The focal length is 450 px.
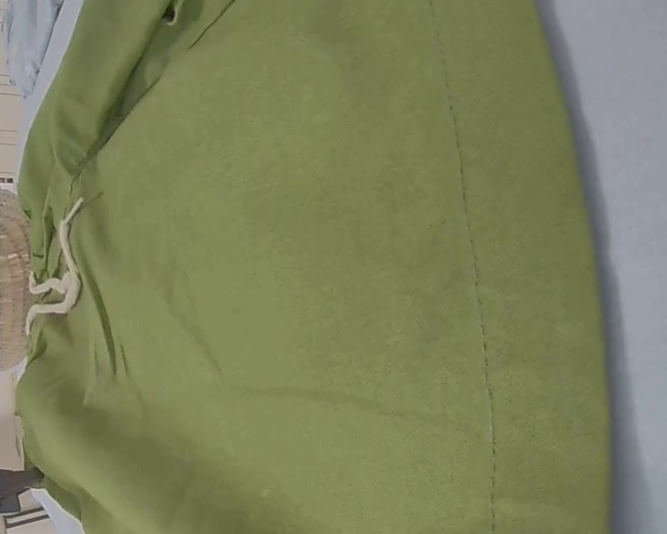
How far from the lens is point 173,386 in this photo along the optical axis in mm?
164

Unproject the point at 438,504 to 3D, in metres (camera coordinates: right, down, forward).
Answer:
(0.022, 0.048, 0.082)

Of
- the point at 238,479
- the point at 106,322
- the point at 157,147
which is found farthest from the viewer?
the point at 106,322

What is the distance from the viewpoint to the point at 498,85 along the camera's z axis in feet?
0.263

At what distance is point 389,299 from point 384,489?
42 mm

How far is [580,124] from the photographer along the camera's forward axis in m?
0.066

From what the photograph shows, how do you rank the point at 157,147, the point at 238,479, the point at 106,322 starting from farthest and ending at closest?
1. the point at 106,322
2. the point at 157,147
3. the point at 238,479

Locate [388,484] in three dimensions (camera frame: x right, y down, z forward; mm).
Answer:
(12, 47, 90)

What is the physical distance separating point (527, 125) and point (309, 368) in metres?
0.073

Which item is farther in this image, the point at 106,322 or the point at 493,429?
the point at 106,322

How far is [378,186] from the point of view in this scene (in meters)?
0.103

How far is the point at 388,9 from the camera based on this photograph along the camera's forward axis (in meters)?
0.100

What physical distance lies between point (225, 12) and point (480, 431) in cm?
16.0

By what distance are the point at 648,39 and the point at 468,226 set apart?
0.044 m

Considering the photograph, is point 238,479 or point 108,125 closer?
point 238,479

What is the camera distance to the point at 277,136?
127 millimetres

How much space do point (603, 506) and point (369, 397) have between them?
5.4 cm

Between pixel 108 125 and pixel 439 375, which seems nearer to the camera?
pixel 439 375

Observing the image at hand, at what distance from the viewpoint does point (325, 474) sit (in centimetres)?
10.3

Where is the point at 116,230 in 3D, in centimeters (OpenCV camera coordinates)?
(-10.6, -2.2, 21.7)

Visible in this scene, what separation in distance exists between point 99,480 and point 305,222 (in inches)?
6.87

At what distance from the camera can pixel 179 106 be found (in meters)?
0.170

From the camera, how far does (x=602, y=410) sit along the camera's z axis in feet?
0.208
